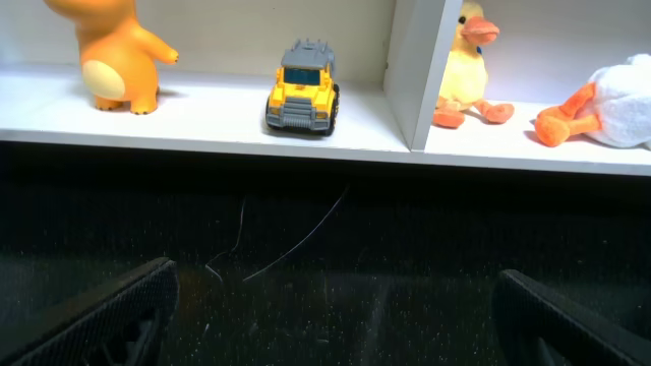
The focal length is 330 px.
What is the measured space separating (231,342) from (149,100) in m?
0.244

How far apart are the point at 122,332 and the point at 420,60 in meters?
0.290

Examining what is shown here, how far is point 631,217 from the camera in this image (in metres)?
0.383

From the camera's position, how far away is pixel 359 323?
0.251 m

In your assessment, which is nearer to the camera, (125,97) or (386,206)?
(125,97)

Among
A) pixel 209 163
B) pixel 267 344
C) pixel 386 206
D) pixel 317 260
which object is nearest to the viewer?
pixel 267 344

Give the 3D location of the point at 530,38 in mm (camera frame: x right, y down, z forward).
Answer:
(252, -175, 391)

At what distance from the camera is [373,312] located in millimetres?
260

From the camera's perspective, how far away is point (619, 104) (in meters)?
0.297

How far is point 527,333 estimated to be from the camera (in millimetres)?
80

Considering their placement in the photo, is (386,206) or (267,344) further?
(386,206)

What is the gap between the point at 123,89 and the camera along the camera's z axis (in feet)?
1.016

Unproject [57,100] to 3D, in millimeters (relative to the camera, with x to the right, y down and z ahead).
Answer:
(-282, -90, 351)

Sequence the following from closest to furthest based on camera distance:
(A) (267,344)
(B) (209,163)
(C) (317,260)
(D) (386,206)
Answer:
(A) (267,344)
(C) (317,260)
(D) (386,206)
(B) (209,163)

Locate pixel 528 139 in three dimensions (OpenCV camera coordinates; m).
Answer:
(0.214, -0.045, 0.335)

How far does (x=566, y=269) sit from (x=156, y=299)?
1.173 ft

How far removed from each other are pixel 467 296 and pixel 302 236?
6.16 inches

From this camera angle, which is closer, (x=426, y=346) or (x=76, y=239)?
(x=426, y=346)

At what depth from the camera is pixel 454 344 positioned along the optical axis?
24.2 centimetres

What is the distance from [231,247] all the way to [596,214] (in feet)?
1.366

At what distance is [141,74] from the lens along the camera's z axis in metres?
0.313

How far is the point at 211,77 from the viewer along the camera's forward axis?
44.2 centimetres

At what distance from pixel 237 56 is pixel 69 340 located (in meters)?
0.445
